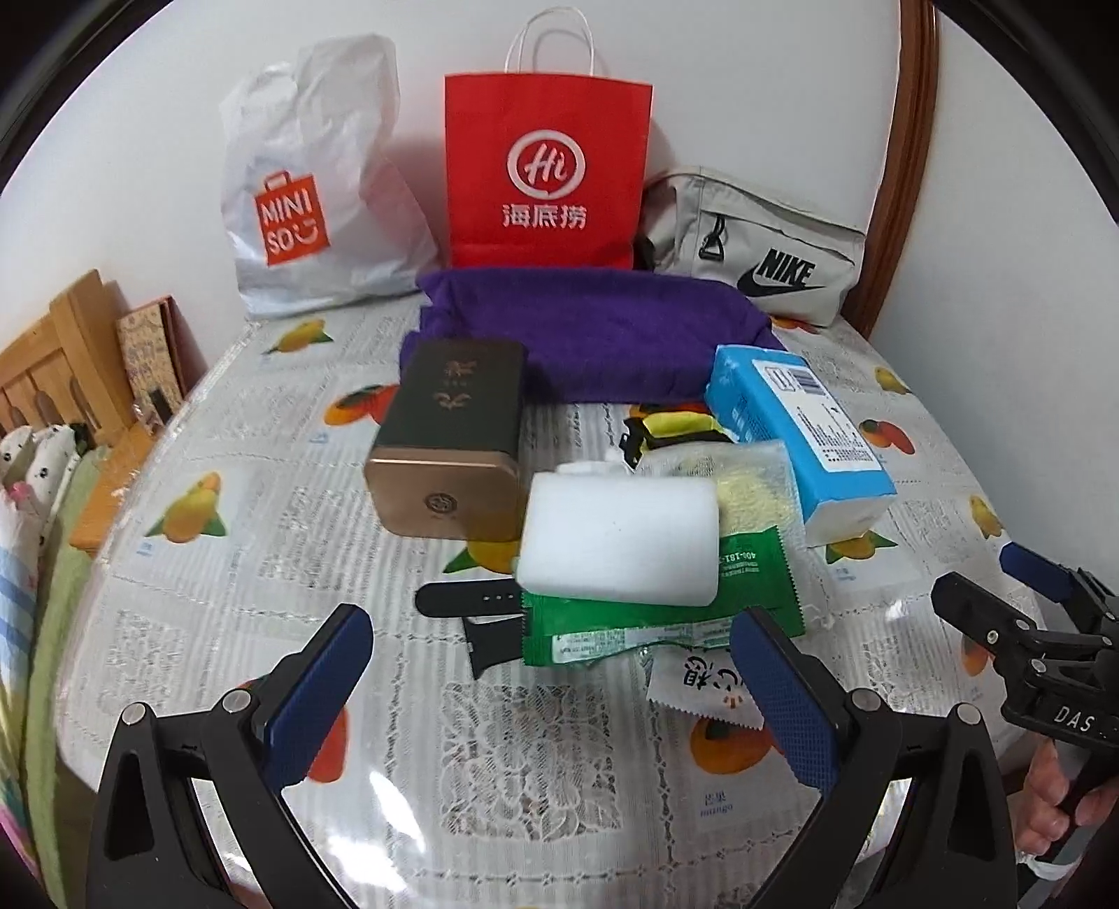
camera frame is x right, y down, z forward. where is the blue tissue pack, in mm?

(147, -65, 269)

